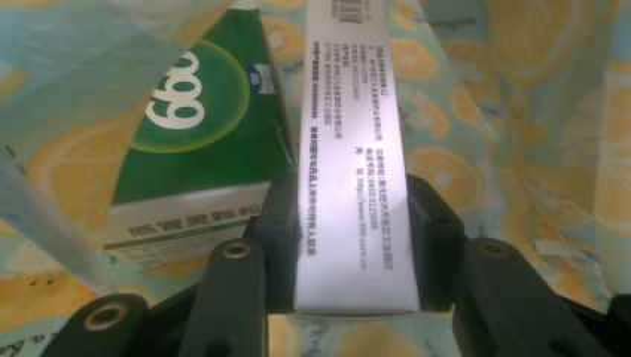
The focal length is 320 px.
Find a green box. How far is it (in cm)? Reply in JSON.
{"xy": [201, 140], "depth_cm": 11.2}
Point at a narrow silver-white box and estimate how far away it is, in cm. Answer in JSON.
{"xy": [350, 149], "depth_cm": 8.5}
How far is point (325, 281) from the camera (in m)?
0.067
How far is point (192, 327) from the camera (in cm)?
4.8
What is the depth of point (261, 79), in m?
0.129
